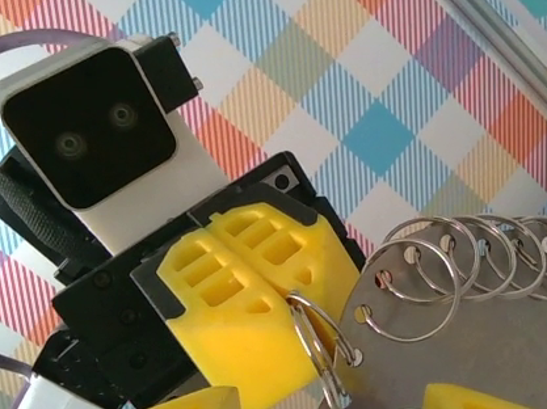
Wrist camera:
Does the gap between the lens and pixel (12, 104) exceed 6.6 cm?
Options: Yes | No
Yes

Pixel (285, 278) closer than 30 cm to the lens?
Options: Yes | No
Yes

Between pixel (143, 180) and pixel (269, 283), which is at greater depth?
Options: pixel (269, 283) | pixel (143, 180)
pixel (143, 180)

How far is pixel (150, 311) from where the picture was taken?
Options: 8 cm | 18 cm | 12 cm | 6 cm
18 cm

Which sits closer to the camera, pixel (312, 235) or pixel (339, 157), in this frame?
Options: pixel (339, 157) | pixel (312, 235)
pixel (312, 235)

